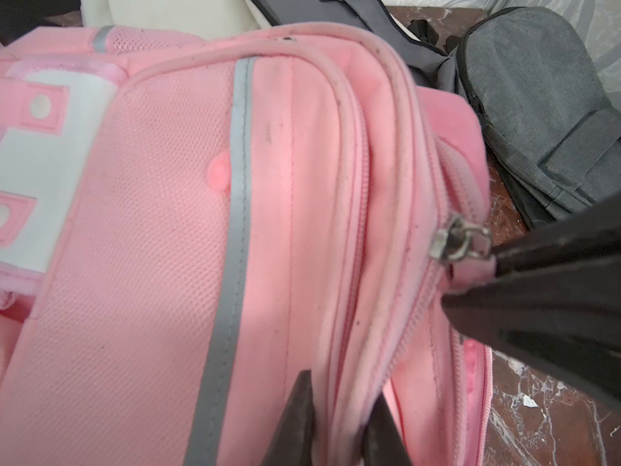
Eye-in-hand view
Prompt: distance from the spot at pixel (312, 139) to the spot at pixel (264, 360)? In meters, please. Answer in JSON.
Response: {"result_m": 0.074}

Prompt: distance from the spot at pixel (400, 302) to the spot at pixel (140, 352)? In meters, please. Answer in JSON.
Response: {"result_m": 0.101}

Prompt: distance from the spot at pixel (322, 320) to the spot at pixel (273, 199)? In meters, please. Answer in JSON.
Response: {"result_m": 0.048}

